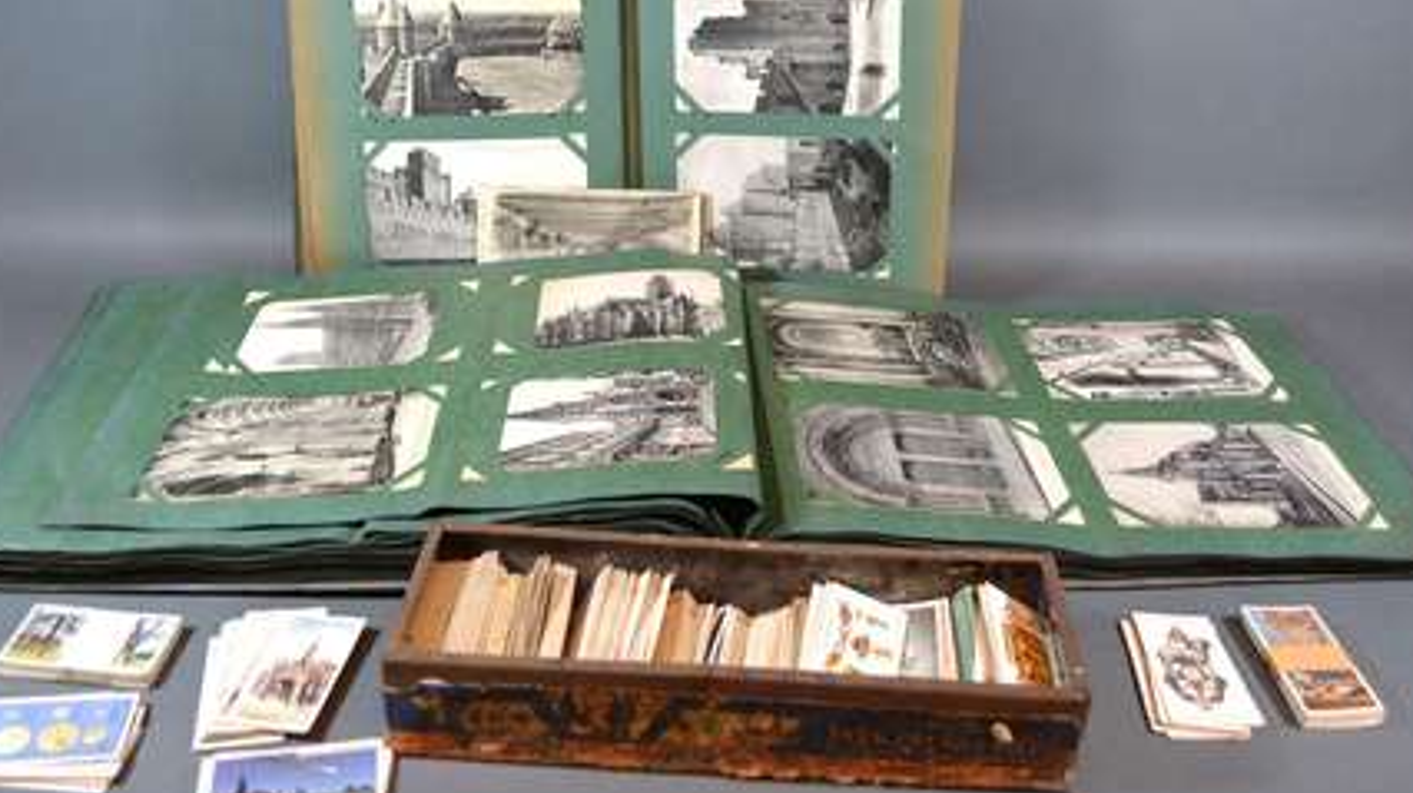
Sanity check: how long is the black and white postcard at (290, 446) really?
0.139 m
